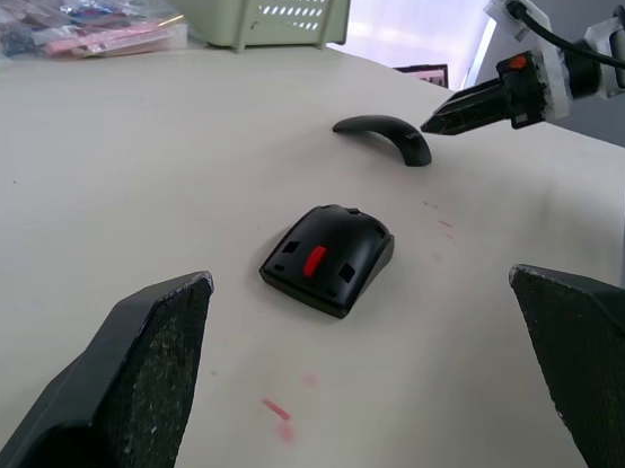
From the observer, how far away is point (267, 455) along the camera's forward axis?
0.551ft

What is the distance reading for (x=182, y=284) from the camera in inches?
3.44

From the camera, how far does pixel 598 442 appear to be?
2.78 inches

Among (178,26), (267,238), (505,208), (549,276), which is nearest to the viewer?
(549,276)

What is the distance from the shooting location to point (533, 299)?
0.09 metres

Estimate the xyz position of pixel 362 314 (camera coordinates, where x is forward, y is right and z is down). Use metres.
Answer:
(0.247, 0.028, 0.045)

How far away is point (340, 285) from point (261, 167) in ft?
0.57

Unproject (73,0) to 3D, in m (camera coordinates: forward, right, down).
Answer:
(0.573, -0.308, -0.302)

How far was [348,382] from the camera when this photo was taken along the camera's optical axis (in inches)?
8.03

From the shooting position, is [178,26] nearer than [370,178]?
No

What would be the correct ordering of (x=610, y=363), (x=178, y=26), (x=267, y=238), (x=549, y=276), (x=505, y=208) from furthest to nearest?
(x=178, y=26)
(x=505, y=208)
(x=267, y=238)
(x=549, y=276)
(x=610, y=363)

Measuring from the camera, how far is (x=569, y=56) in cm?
35.9

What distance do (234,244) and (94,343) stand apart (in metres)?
0.22

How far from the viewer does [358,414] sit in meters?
0.19

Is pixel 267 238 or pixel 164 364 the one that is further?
pixel 267 238

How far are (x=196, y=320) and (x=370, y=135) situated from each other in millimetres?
434

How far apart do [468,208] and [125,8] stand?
55.4cm

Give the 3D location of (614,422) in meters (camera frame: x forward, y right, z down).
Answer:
(0.067, 0.047, 0.029)

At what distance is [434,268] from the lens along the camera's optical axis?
29.7cm

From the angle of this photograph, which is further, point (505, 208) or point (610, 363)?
point (505, 208)

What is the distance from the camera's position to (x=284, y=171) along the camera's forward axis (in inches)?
15.10

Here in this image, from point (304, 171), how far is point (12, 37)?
395mm

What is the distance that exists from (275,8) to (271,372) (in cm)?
67.0
